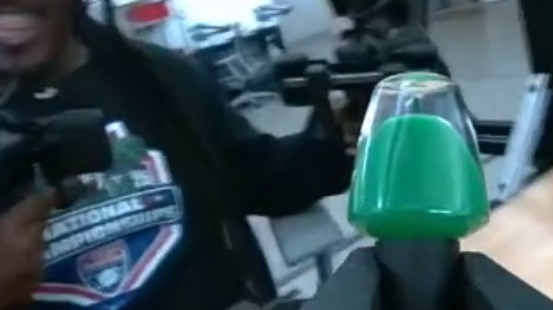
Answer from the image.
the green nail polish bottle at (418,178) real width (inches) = 0.9
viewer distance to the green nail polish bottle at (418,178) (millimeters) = 95
